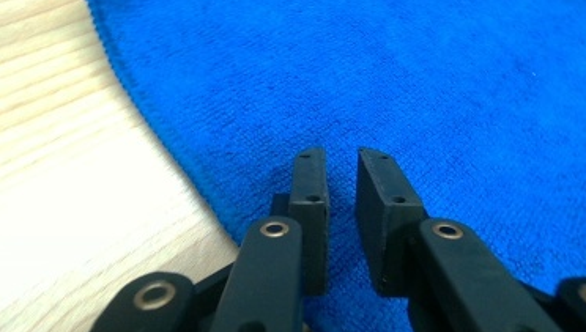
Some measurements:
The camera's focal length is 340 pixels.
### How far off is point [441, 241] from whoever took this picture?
6.4 cm

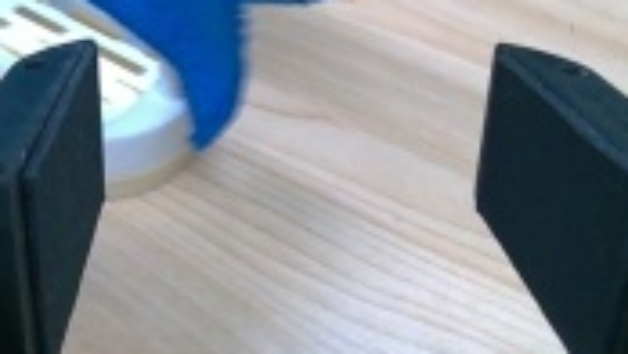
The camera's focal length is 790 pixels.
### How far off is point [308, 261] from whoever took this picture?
22.3 cm

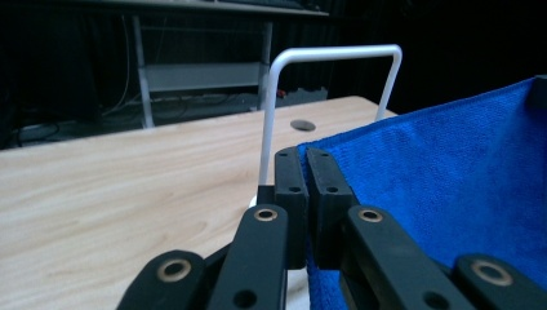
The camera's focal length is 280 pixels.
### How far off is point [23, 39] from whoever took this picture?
131.6 cm

